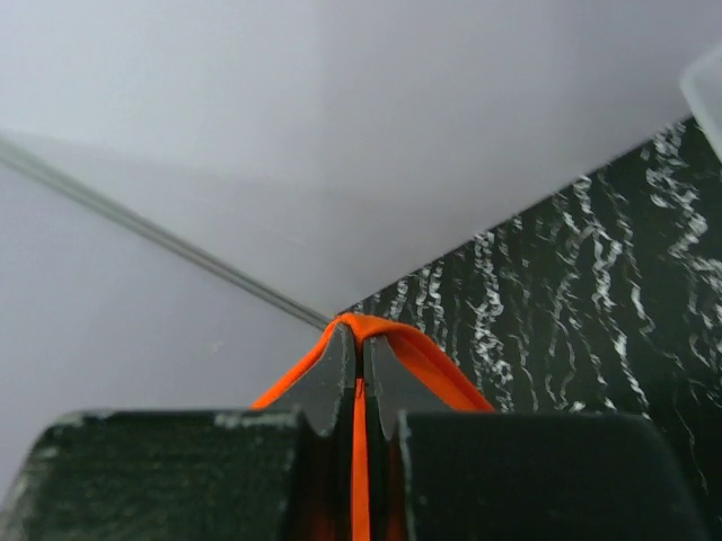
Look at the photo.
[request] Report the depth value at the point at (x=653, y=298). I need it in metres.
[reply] I'd say 0.588 metres.
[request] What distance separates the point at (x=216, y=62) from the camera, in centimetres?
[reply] Roughly 69.7 centimetres.
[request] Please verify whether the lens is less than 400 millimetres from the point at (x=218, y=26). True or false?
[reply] false
